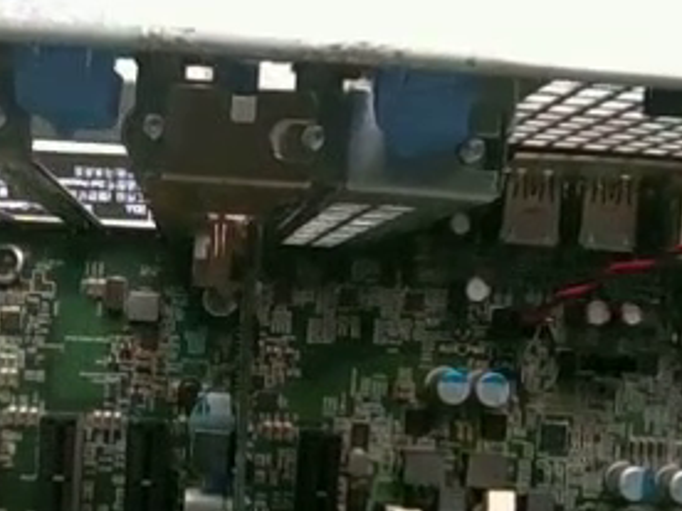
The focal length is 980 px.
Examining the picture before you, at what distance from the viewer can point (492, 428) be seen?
239 mm

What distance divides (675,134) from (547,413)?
0.271 feet

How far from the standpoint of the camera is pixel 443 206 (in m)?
0.14

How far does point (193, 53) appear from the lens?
85mm

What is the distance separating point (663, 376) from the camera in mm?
247

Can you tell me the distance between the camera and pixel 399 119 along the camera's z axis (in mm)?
118

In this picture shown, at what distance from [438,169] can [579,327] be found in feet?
0.41

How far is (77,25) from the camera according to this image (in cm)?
8.2

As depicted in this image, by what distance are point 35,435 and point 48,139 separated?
0.397 feet

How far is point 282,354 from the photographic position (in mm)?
233

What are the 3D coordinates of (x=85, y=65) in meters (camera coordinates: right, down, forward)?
(-0.029, -0.022, 0.111)

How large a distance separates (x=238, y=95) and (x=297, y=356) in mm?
120

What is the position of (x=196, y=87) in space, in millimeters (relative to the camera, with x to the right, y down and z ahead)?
(-18, -20, 120)

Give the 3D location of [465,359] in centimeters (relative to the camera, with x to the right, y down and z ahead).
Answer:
(3.0, 2.5, 24.0)

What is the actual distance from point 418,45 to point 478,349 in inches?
6.34

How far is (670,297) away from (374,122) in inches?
5.71

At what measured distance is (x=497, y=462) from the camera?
237 millimetres

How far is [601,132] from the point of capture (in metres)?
0.19
